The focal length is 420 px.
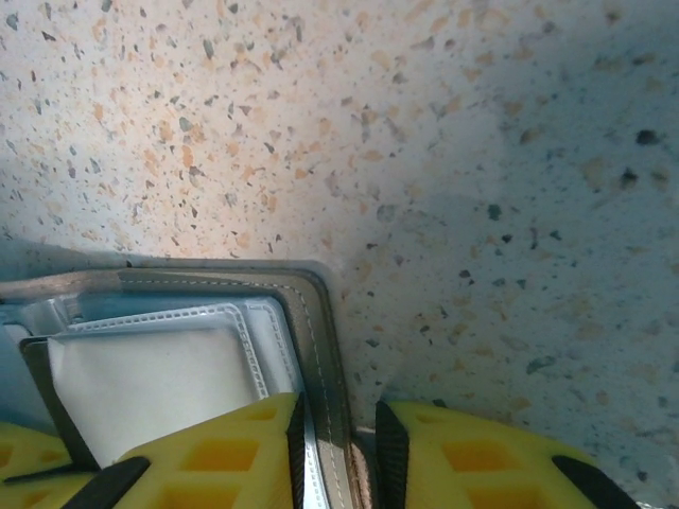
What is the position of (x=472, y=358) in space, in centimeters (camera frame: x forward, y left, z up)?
(7.6, -2.4, -1.8)

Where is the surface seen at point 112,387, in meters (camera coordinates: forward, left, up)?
(0.105, 0.058, -0.033)

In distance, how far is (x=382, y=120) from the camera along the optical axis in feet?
0.220

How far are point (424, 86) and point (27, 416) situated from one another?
0.145 m

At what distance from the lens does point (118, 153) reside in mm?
96

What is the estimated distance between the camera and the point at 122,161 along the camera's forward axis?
0.096 metres

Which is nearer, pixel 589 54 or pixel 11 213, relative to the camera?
pixel 589 54

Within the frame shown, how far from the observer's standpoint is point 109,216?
10.5 centimetres

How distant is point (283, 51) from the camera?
0.070 m

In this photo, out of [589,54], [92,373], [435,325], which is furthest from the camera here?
[92,373]

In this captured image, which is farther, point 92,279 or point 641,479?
point 92,279

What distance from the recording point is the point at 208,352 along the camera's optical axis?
0.305 ft

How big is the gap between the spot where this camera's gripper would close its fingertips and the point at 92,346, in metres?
0.065

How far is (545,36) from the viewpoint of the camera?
5.4cm

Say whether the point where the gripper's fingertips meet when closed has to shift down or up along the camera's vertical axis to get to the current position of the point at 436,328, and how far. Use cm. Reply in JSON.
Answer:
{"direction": "up", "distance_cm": 2.2}

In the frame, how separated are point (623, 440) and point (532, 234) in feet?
0.128

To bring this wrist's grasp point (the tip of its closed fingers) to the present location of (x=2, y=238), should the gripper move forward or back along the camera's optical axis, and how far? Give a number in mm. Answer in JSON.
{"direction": "forward", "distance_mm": 39}

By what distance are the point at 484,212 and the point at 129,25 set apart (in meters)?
0.077

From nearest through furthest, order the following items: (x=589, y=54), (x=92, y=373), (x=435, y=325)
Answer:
(x=589, y=54) < (x=435, y=325) < (x=92, y=373)

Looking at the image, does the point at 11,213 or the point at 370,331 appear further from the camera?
the point at 11,213

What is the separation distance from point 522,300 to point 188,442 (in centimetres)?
6.0

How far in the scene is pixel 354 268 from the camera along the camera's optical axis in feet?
0.260

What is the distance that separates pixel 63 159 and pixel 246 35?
2.57 inches

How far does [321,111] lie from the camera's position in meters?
0.071

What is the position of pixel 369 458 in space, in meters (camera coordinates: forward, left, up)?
(0.095, -0.007, -0.046)

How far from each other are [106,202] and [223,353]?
4.9 cm

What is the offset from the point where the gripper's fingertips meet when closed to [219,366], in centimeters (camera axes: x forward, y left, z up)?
(0.0, 2.9, 1.0)
